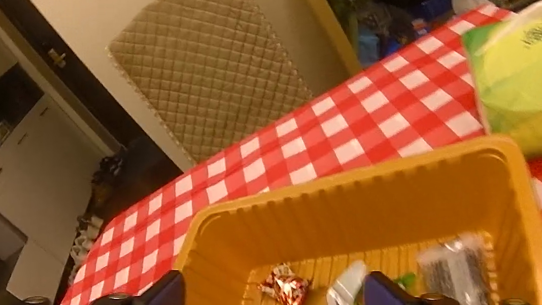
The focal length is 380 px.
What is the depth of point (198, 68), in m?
1.011
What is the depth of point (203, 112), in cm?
107.9
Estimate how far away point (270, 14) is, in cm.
113.4
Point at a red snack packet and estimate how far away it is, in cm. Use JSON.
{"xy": [282, 283], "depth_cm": 29.7}
